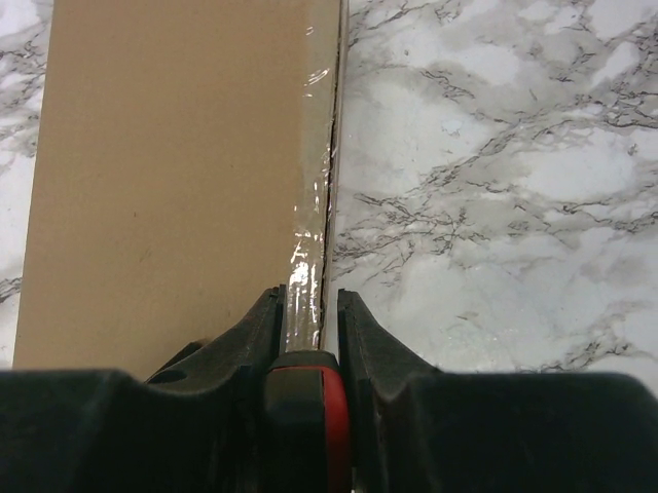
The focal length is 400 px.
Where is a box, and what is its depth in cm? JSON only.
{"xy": [188, 138], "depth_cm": 23.5}
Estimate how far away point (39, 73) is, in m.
0.32
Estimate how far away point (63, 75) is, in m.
0.24
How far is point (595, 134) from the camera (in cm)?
28.2
